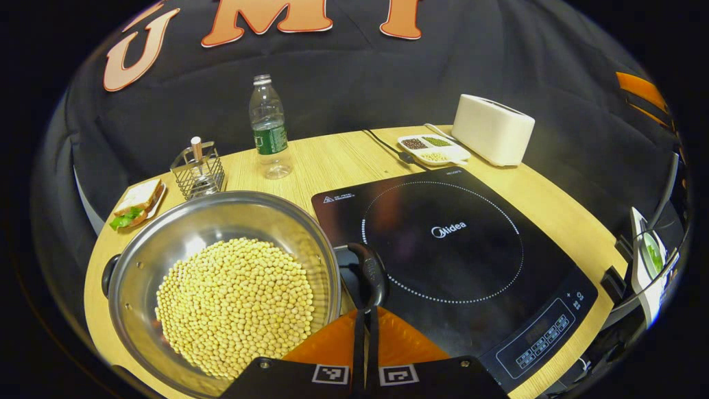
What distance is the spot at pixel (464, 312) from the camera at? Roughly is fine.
about 0.14m
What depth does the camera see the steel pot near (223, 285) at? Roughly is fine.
about 0.18m
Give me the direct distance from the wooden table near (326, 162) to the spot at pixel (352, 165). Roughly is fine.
about 0.06m
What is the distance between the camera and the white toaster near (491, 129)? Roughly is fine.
about 0.41m
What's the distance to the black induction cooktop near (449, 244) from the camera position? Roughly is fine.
about 0.21m
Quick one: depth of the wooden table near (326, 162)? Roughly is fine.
about 0.44m
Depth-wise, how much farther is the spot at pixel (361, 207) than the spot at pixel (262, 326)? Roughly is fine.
about 0.10m
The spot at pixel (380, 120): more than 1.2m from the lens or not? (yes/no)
no
